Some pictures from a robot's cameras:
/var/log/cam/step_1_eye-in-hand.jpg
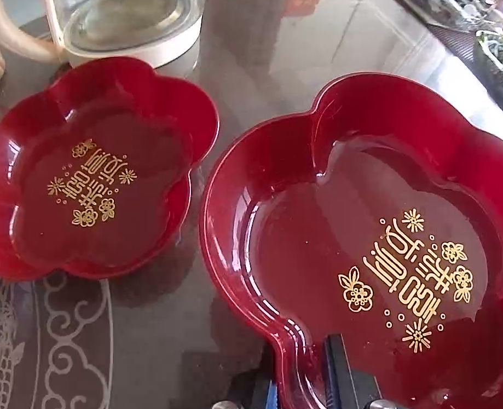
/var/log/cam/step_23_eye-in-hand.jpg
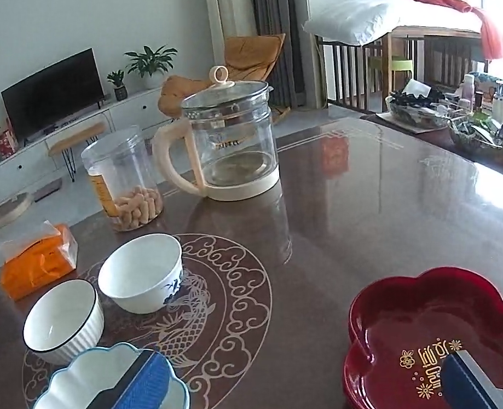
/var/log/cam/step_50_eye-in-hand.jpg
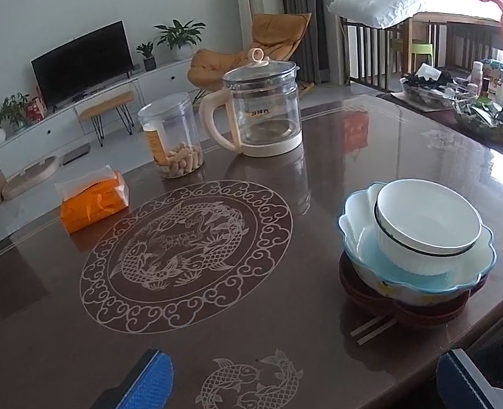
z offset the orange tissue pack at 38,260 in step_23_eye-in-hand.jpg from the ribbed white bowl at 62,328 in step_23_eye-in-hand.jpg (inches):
4.8
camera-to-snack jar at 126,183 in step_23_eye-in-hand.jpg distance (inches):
21.2
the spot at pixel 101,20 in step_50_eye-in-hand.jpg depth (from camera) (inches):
95.4
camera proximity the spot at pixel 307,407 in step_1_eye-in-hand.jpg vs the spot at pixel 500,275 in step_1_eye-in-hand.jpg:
spot at pixel 307,407 in step_1_eye-in-hand.jpg
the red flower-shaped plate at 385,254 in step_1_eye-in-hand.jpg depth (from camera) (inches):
5.7
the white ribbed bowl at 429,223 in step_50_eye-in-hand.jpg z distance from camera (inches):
13.0
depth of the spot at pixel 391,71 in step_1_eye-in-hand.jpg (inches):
13.3
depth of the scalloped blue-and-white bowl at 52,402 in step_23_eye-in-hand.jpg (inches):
9.8
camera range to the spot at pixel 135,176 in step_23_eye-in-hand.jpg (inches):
21.5
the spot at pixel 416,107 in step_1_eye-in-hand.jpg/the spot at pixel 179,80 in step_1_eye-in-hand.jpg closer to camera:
spot at pixel 416,107 in step_1_eye-in-hand.jpg
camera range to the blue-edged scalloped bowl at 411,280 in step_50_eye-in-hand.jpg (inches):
11.0
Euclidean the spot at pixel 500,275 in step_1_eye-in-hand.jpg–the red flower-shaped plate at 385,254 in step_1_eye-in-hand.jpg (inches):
2.8
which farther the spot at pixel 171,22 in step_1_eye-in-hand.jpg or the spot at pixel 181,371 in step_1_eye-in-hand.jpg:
spot at pixel 171,22 in step_1_eye-in-hand.jpg
